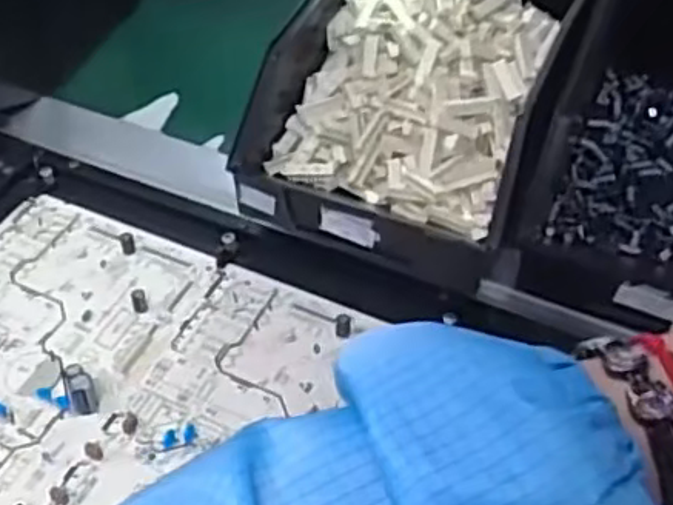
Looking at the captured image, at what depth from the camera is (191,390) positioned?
0.472 meters

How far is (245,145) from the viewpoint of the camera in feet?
1.623

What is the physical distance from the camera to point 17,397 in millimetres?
462

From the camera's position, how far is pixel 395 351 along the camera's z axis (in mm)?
263

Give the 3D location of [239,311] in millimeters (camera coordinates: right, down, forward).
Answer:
(-57, 34, 512)

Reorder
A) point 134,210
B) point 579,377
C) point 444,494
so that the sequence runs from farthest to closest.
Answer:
point 134,210 > point 579,377 > point 444,494

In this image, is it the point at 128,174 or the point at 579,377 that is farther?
the point at 128,174

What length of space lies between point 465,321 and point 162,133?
0.261m

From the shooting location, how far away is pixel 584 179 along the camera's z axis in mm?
558

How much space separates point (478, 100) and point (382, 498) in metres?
0.319

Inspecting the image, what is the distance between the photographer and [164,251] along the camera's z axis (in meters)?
0.543

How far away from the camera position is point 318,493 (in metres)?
0.246

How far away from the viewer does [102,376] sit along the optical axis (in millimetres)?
474

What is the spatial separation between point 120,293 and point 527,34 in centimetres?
28.1

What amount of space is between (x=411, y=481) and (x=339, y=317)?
0.865ft

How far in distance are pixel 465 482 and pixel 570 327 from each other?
0.894 ft

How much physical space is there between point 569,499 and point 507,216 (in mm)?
236

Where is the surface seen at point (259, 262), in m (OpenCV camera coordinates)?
(-0.048, 0.006, 0.539)

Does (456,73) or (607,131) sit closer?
(456,73)

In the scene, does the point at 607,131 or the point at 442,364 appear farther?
the point at 607,131

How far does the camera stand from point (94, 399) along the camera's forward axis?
1.509ft

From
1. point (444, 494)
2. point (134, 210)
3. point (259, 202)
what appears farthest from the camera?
point (134, 210)

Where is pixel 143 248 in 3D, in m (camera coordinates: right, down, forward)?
(-0.120, -0.002, 0.545)
